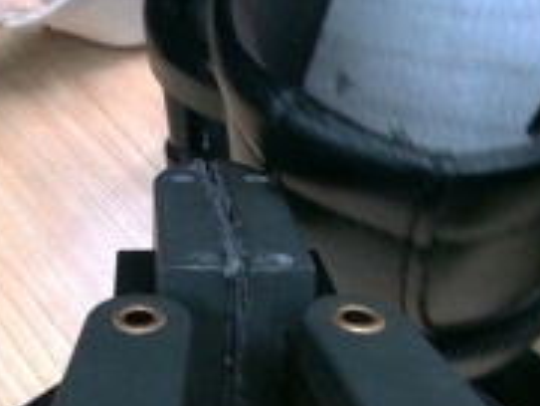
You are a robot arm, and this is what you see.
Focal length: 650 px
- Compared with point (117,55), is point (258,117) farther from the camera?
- No
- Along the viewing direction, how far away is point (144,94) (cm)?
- 35.3 centimetres
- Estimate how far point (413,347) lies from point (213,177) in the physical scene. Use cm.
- 4.5 centimetres
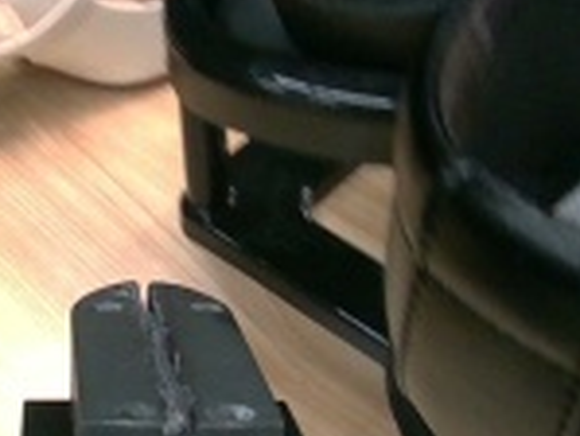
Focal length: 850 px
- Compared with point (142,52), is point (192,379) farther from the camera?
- No
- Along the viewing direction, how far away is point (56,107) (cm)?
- 39.1 centimetres
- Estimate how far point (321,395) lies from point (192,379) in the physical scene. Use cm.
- 20.9 centimetres
